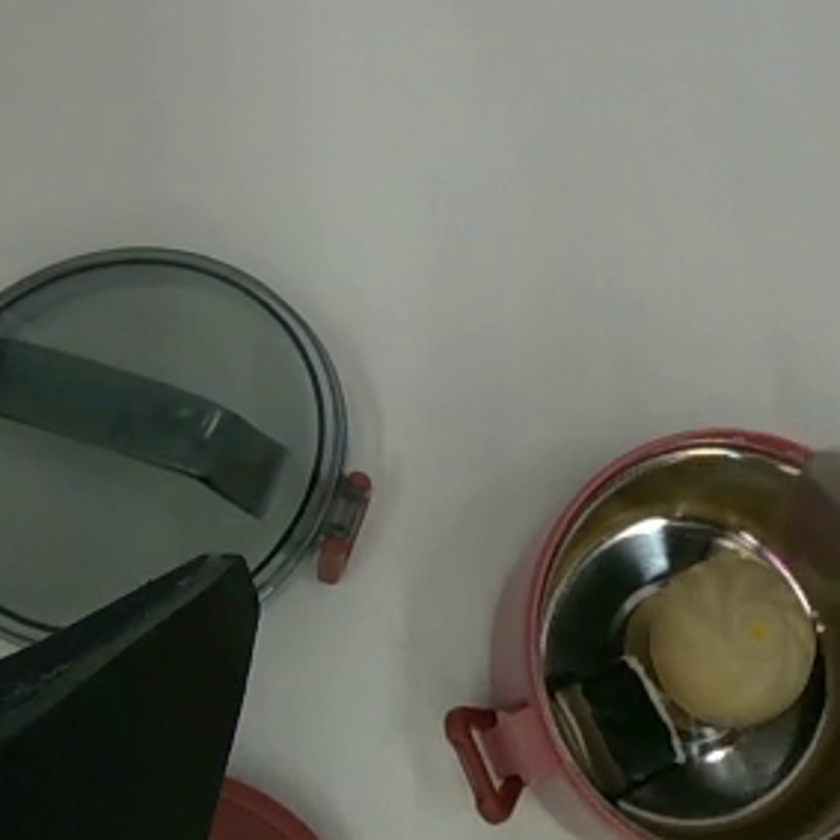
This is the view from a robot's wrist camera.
For a two-finger grasp, how wide is the pale round bun at pixel (728, 630)?
5.7 cm
Let me know the depth of the pale round bun at pixel (728, 630).
39.3 cm
How far away does the grey lid sit from the point where this was shot?
34.7 cm
